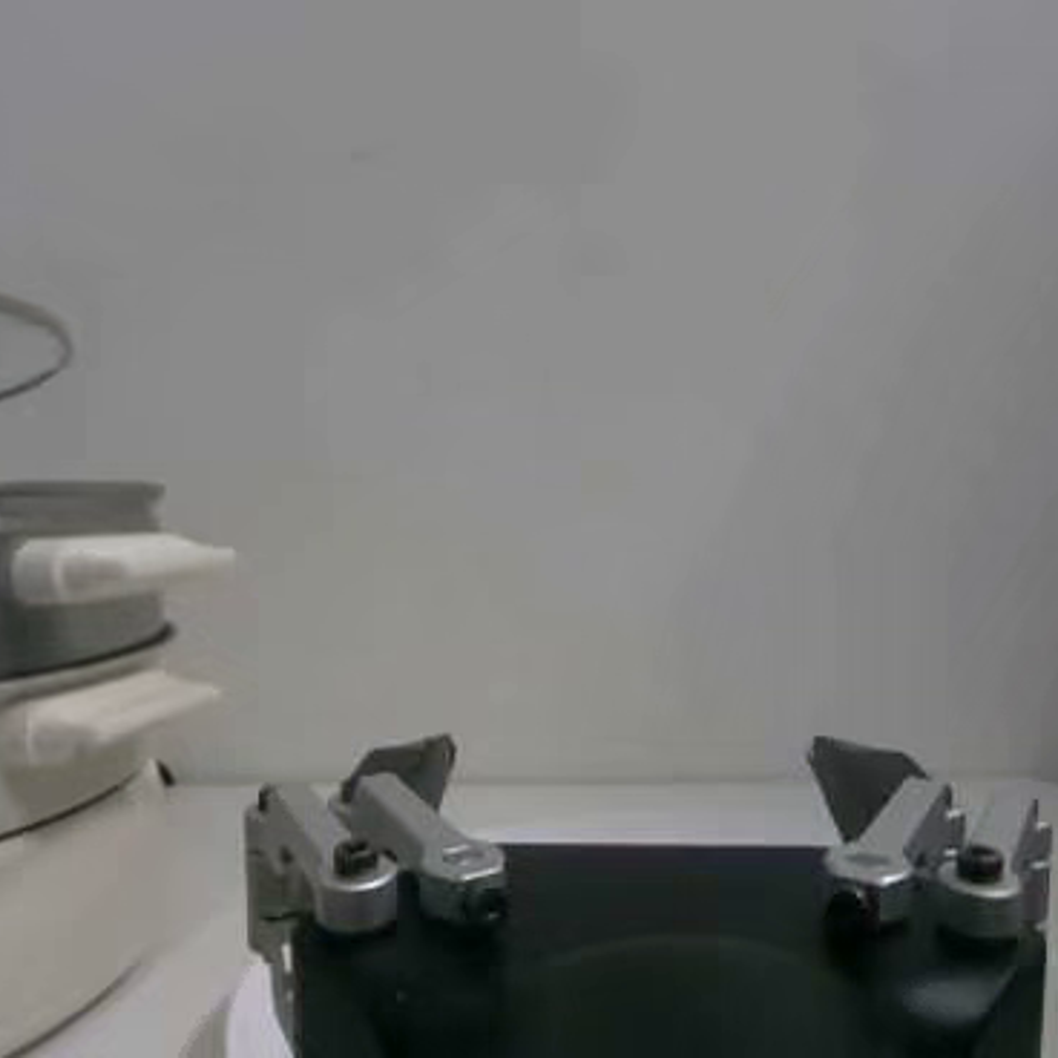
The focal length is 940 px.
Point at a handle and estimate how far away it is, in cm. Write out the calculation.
Location: (73, 570)
Opposite edges: (12, 574), (233, 560)
Apparent span = √((233 − 12)² + (574 − 560)²) = 221 px
True span ≈ 8.7 cm
Depth = focal length × true span / apparent span = 940 × 8.7 / 221 = 37.0 cm
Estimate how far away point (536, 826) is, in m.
0.599
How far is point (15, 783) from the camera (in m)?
0.352
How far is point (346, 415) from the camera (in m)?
0.686
